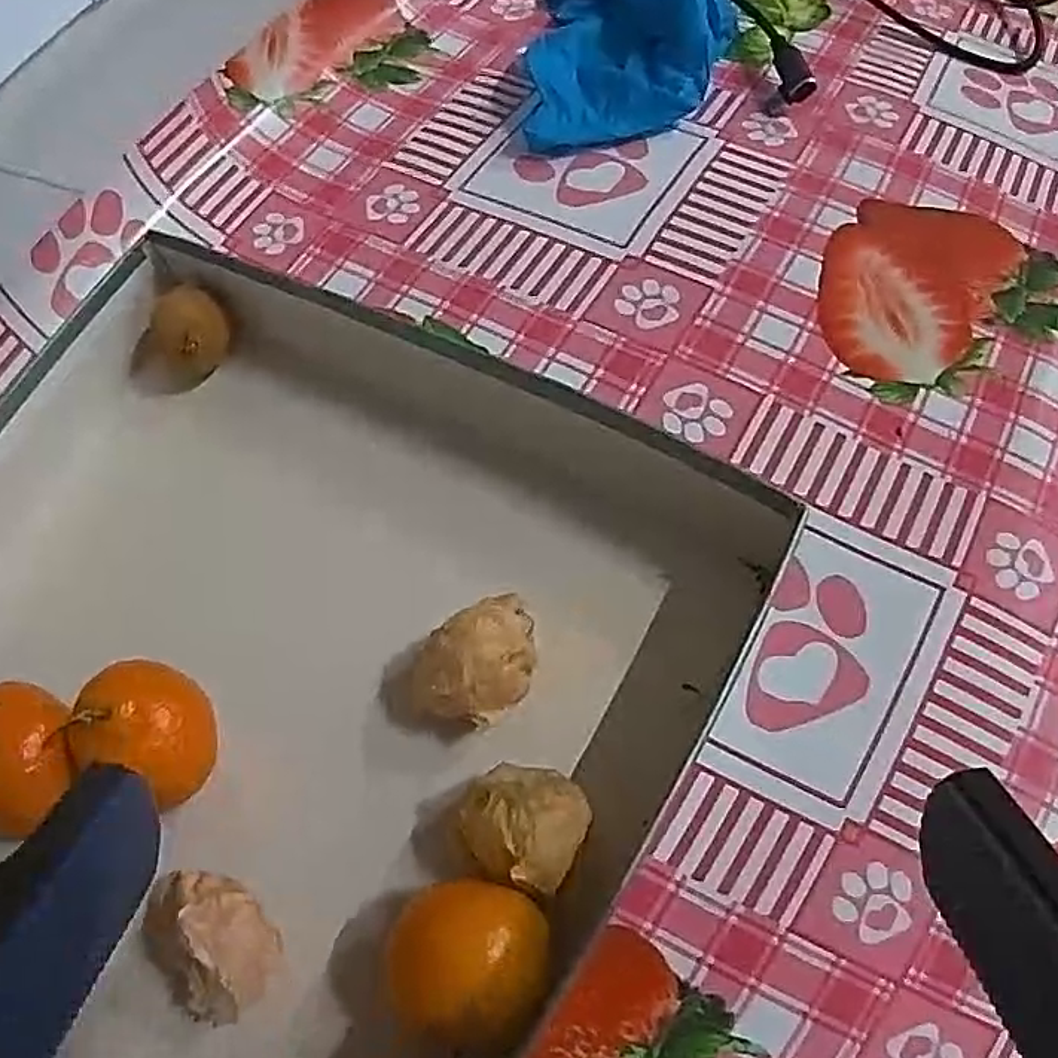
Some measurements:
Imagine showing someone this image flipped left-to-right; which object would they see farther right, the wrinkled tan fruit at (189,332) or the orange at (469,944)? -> The wrinkled tan fruit.
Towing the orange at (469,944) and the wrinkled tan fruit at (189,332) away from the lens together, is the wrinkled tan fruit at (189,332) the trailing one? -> No.
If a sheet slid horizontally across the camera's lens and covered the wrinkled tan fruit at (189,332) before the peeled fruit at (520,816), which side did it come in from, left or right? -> Left.
